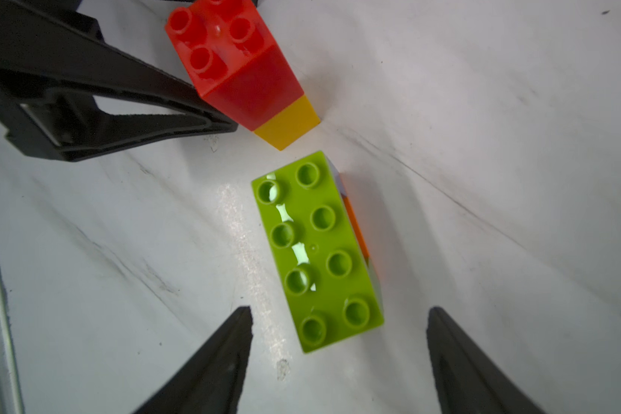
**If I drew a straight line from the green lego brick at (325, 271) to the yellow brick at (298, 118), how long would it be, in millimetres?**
About 81 mm apart.

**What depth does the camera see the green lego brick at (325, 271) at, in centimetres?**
It's roughly 9.2 cm from the lens.

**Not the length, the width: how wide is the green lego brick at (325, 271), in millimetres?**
Close to 32 mm.

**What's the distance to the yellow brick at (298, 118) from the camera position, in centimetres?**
13.9 cm.

